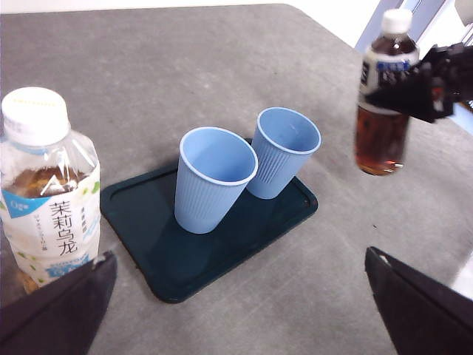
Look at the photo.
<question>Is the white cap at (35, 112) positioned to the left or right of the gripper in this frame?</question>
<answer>Left</answer>
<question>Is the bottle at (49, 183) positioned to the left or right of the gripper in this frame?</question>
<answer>Left</answer>
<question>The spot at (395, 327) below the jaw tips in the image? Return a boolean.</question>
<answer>True</answer>
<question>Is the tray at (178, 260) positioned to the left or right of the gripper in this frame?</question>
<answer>Left</answer>
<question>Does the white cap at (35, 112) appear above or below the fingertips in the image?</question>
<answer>Above</answer>
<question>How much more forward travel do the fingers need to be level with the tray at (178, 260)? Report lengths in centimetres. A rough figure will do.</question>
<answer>21 cm</answer>
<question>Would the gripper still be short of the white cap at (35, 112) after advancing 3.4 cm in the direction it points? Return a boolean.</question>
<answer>True</answer>
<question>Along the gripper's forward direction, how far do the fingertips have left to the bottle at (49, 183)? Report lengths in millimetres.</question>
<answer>76 mm</answer>
